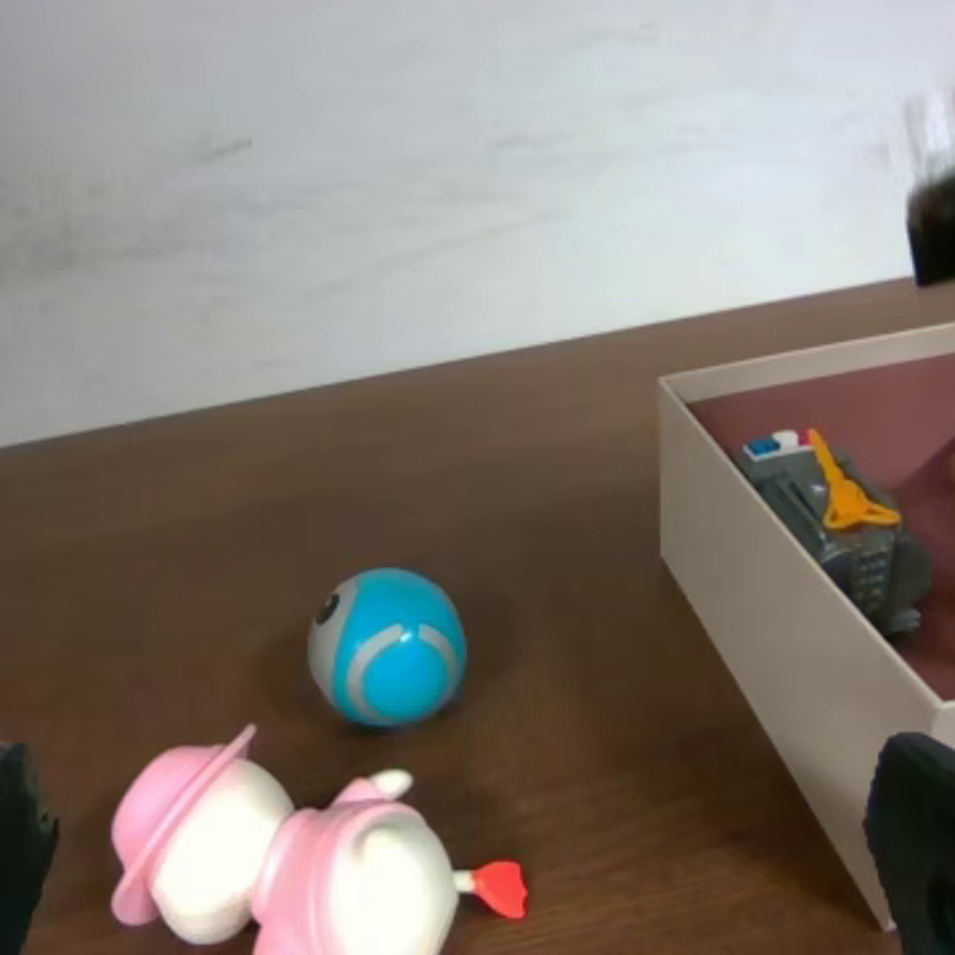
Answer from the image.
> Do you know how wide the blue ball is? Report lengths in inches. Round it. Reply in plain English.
From the image, the width of the blue ball is estimated at 2 inches.
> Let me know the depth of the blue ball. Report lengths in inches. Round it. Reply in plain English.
The blue ball has a depth from the camera of 12 inches.
